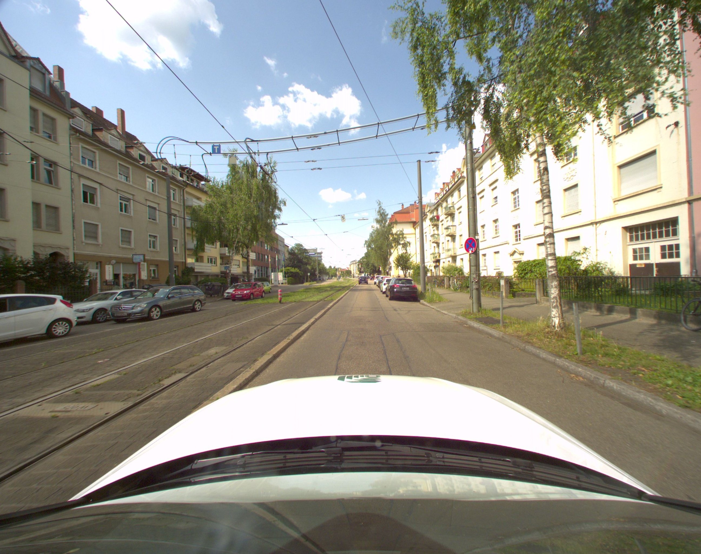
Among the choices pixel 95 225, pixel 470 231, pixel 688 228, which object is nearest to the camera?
pixel 688 228

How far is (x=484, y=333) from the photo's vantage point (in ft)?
23.7

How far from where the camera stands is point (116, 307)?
35.6 ft

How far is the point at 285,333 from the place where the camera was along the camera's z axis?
7.01 metres

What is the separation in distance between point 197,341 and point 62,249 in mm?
23660

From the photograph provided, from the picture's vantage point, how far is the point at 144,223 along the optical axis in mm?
28263

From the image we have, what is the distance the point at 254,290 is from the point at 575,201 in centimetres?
2355

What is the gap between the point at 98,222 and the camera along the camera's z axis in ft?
76.7

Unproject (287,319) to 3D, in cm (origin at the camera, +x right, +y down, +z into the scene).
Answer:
(-248, 159, 956)

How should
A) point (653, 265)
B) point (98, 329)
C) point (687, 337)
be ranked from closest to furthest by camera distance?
point (687, 337) < point (98, 329) < point (653, 265)

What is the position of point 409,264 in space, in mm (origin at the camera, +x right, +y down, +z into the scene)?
(12587, -2446, 61703)

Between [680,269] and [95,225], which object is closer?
[680,269]

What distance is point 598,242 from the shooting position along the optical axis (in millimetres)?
14900

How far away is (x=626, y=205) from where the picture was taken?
13.2 m

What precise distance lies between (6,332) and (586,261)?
2494 centimetres

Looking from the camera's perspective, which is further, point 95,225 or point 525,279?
point 95,225

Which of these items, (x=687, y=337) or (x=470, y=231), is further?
(x=470, y=231)

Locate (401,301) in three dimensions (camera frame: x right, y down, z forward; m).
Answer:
(2.77, 1.53, 15.85)

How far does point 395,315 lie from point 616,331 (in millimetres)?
6245

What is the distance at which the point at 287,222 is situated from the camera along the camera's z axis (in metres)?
32.9

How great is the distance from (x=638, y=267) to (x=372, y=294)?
49.5 ft

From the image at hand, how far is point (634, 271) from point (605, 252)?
1.70m

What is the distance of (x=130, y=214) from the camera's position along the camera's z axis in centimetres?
2653
